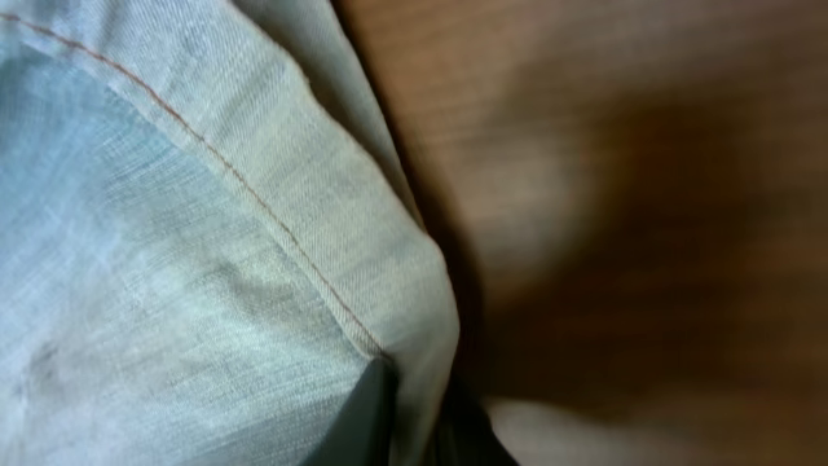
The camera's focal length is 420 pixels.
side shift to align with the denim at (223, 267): Left by 0.051 m
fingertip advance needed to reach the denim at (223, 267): 0.027 m
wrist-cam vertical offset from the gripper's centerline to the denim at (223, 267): Up by 0.015 m
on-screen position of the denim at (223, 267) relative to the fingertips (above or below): Above
